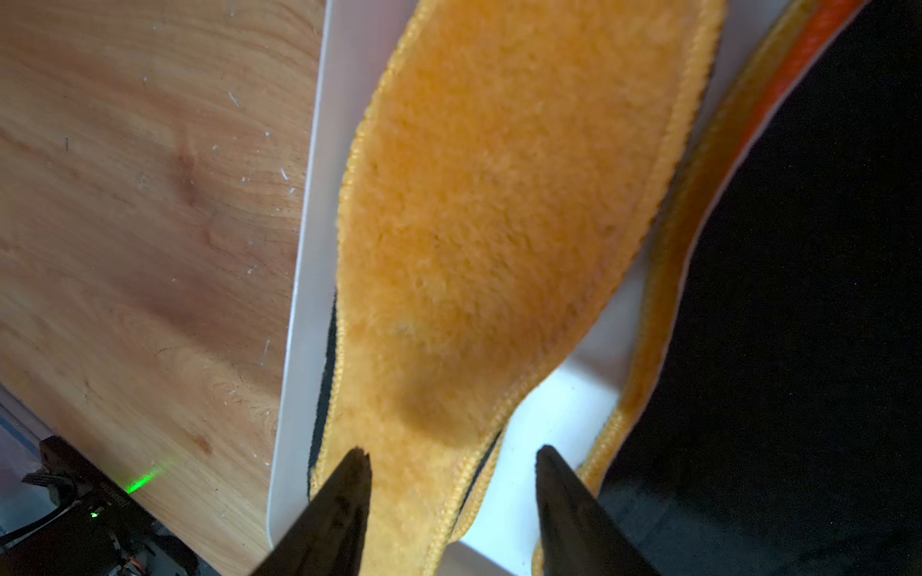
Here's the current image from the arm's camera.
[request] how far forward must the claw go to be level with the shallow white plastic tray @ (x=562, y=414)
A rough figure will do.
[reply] Roughly 3 cm ahead of the tips.
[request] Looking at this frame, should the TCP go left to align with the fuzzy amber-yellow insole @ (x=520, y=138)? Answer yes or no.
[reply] No
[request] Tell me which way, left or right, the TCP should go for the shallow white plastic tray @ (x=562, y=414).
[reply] Right.
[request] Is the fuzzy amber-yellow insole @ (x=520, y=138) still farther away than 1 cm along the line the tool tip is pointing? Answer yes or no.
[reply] Yes
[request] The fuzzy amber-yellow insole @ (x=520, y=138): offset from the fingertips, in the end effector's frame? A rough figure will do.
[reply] The gripper should go 2 cm right, 8 cm up and 3 cm forward.
